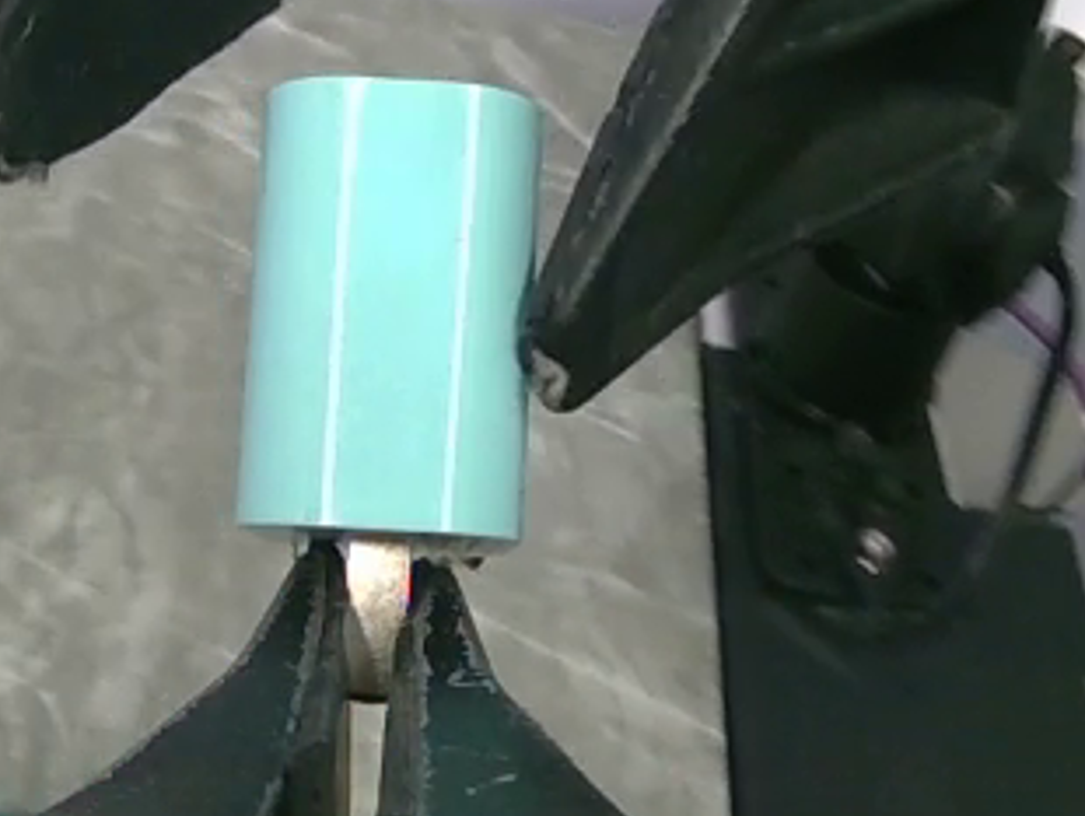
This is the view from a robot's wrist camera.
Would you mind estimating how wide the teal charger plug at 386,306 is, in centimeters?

2.4

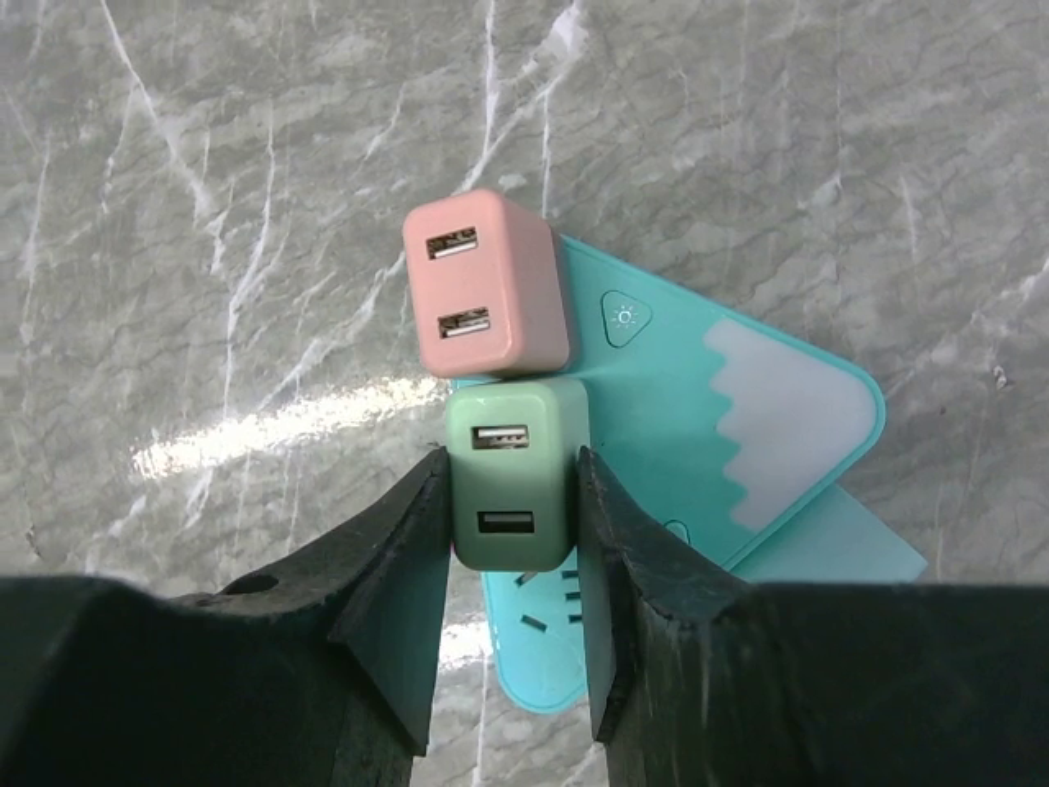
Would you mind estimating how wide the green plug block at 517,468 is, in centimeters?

2.6

